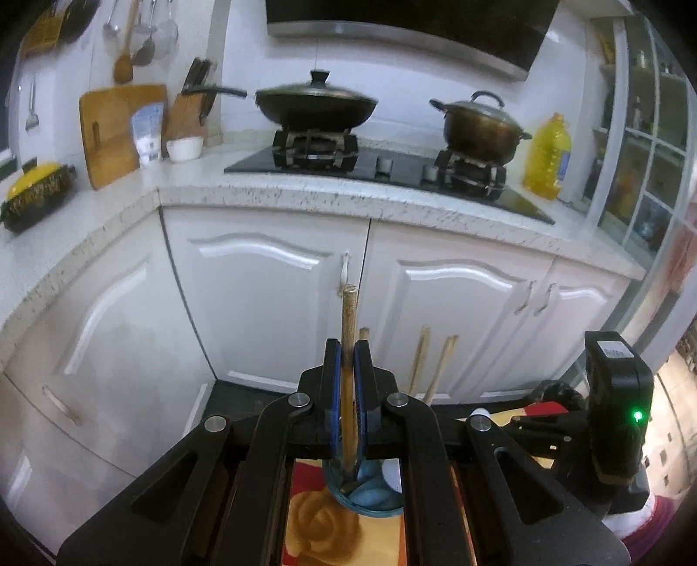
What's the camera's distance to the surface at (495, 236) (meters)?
0.440 meters.

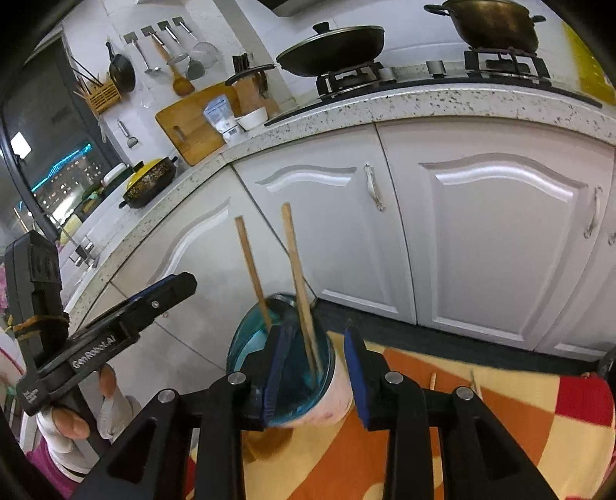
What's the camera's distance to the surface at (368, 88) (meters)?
0.356 meters.

